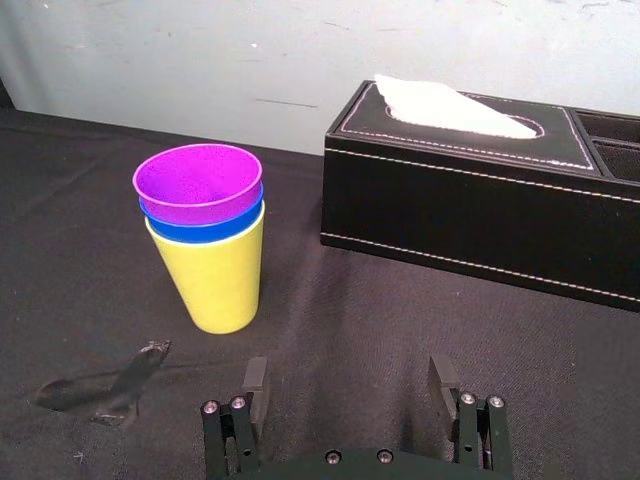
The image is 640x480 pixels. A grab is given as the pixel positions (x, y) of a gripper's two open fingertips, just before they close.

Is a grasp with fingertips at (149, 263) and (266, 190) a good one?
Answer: Yes

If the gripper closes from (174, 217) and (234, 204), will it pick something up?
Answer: No

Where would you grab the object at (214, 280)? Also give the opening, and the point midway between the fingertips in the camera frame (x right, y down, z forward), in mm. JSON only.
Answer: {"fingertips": [[125, 231], [282, 206]], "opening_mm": 84, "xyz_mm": [-63, -15, 215]}

